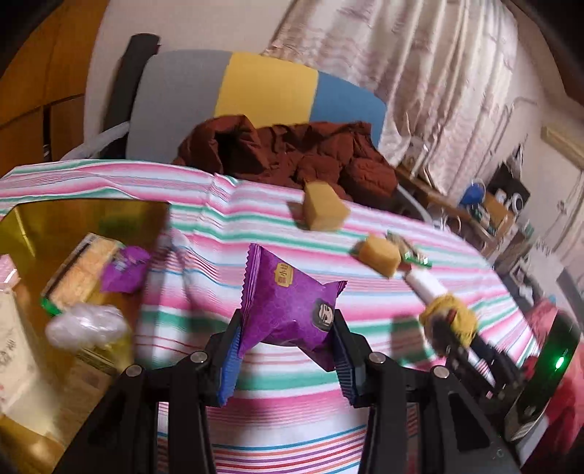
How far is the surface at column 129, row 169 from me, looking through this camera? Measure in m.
0.320 m
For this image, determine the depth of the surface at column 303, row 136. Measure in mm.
773 mm
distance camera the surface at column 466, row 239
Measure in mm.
1506 mm
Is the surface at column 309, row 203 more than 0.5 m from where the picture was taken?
no
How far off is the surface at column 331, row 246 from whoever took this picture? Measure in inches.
12.7 in
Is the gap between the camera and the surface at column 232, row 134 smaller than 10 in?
no
